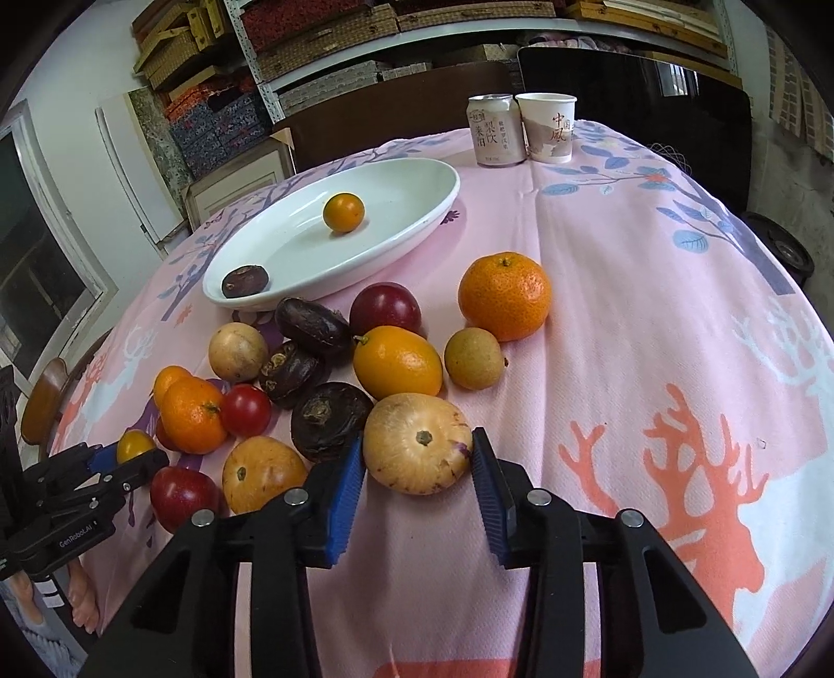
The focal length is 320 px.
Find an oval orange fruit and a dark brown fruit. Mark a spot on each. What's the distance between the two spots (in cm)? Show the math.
Oval orange fruit: at (397, 360), depth ≈ 13.2 cm
Dark brown fruit: at (329, 420), depth ≈ 13.3 cm
Offset across the image ≈ 4.0 cm
Depth offset = 13.3 - 13.2 = 0.1 cm
Distance = sqrt(offset across the image^2 + depth offset^2) = sqrt(4.0^2 + 0.1^2) = 4.0 cm
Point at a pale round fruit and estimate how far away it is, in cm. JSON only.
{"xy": [418, 444], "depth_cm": 10.6}
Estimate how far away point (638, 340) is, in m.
0.133
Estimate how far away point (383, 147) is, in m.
0.486
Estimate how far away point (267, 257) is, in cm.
30.1
